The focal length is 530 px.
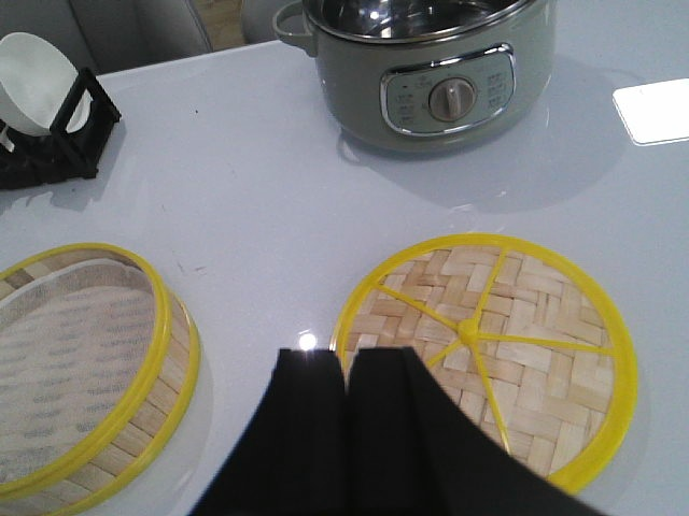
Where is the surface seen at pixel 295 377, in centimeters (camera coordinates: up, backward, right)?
(-2.5, -10.0, -0.9)

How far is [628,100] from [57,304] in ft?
1.967

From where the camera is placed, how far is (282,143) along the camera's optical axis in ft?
2.067

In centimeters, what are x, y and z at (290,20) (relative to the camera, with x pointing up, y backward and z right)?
(24.9, -59.0, -5.6)

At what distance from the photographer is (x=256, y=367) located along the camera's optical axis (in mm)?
450

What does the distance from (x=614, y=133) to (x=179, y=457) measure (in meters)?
0.495

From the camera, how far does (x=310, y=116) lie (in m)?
0.651

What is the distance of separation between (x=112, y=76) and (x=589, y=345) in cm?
75.5

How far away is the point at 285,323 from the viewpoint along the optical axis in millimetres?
472

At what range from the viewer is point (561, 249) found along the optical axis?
1.506 ft

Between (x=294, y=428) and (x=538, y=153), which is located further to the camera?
(x=538, y=153)

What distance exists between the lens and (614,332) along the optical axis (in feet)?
1.262

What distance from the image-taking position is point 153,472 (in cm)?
41.2

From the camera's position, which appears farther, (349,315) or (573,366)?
(349,315)

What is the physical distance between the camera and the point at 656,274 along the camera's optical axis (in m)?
0.427

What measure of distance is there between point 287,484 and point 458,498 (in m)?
0.023

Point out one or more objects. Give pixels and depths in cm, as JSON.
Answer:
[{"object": "woven lid", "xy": [507, 355], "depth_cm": 37.3}]

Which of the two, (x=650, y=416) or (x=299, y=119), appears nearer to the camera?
(x=650, y=416)
